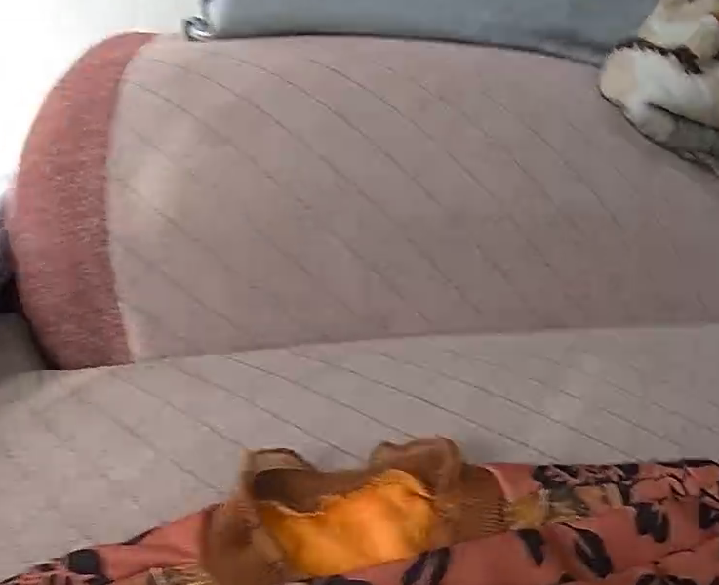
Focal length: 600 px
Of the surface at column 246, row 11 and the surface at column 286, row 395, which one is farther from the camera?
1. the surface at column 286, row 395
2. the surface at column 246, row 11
2
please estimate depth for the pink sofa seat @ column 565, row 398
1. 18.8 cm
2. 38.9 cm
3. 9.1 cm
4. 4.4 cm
2
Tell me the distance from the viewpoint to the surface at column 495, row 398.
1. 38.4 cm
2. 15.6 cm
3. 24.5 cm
1
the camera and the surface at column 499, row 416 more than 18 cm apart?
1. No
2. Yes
2
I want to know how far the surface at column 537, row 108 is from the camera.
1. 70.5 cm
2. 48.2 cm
2
